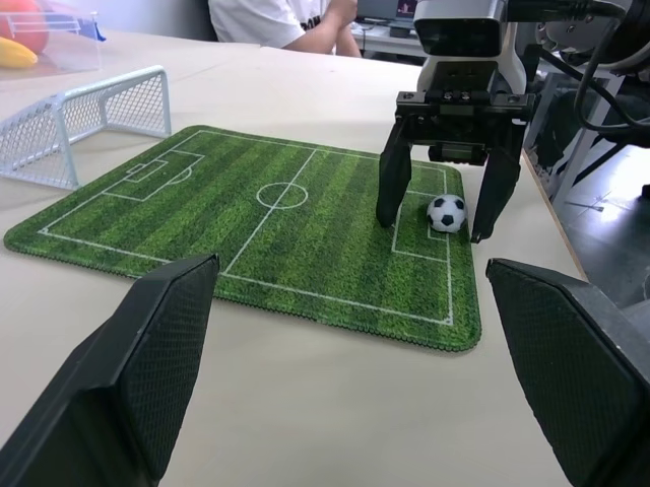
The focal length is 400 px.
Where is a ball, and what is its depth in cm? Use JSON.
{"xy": [445, 212], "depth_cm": 23.4}
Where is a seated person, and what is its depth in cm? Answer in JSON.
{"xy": [285, 20], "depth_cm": 112.5}
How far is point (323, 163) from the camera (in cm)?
31.1
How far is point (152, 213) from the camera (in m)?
0.23
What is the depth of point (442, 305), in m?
0.18
